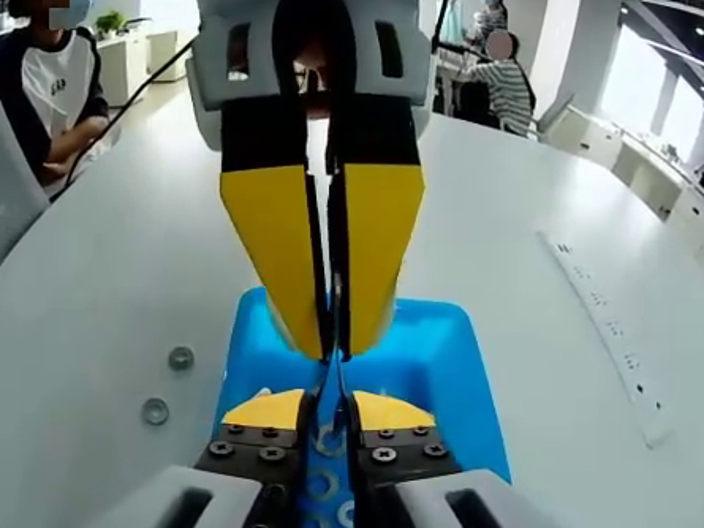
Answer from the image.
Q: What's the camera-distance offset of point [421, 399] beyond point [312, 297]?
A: ~11.1 cm
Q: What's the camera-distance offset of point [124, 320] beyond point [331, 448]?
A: ~3.0 cm
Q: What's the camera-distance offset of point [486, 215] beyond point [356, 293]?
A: ~30.2 cm
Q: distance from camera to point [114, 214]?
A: ~26.1 cm
